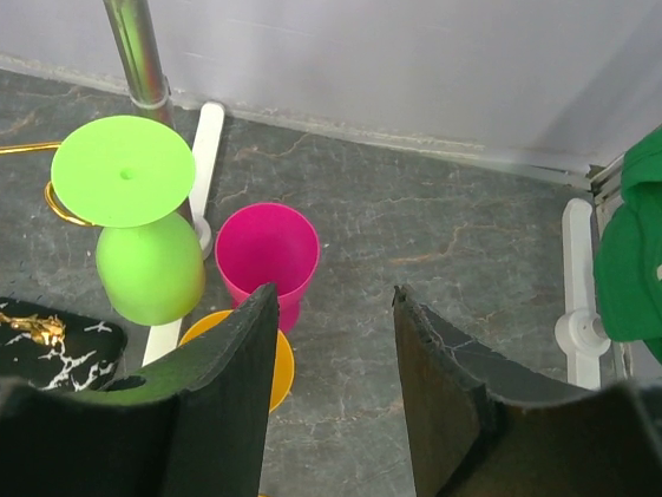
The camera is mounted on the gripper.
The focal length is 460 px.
(1) Relative to the point at 464,407, how far back does the point at 590,122 sit in cm? Round it. Reply in plain English.
Solution: 51 centimetres, approximately.
(2) Relative to the point at 470,488, how far back does the point at 480,226 sit in cm? Round it. Reply in plain English.
Solution: 54 centimetres, approximately.
(3) Relative to the point at 250,354, how far back does the point at 48,243 sit in cm? Round it. Reply in plain English.
Solution: 42 centimetres, approximately.
(4) Roughly how far is the point at 480,226 from the point at 250,354 in the actual scene in cm? Round it. Reply in plain English.
Solution: I'd say 55 centimetres.
(5) What's the distance between the point at 464,407 and the point at 590,122 in cm? Round it. Reply in plain English.
Solution: roughly 62 centimetres
(6) what depth is the point at 116,246 at
In cm, please. Round it. Reply in plain English.
Solution: Somewhere near 32 centimetres.
(7) Please estimate how far the point at 116,246 lies from the point at 470,488. In cm, please. Round it. Reply in plain English.
Solution: The distance is about 30 centimetres.
